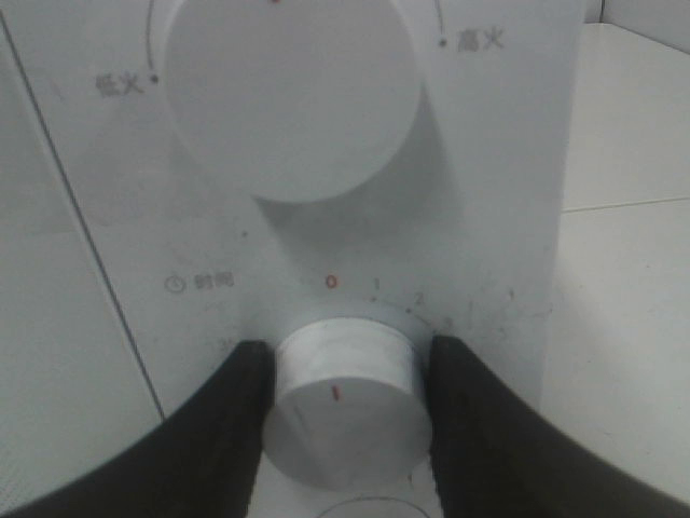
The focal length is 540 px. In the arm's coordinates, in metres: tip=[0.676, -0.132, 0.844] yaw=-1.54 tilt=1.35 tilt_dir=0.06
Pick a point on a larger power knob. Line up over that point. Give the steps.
Larger power knob: pixel (290, 98)
Going straight down, the gripper lands at: (345, 378)
Gap right in the picture ≈ -0.002 m
Gap up in the picture ≈ -0.008 m, ignoring height (the point only appears above the landing spot because of the viewpoint)
Picture right, in the arm's axes = (cos(yaw), sin(yaw)) = (cos(-1.54), sin(-1.54)) = (0.031, -1.000)
Picture up, in the arm's axes = (-sin(yaw), cos(yaw)) = (1.000, 0.031)
Move = gap right × picture right + gap up × picture up = -0.002 × (0.031, -1.000) + (-0.008) × (1.000, 0.031) = (-0.008, 0.002) m
New position = tip + move = (0.676, -0.132) + (-0.008, 0.002) = (0.668, -0.130) m
Distance to move = √((-0.008)² + 0.002²) = 0.008 m
Lined up before moving (within 0.02 m)? 0.008 < 0.02, so yes
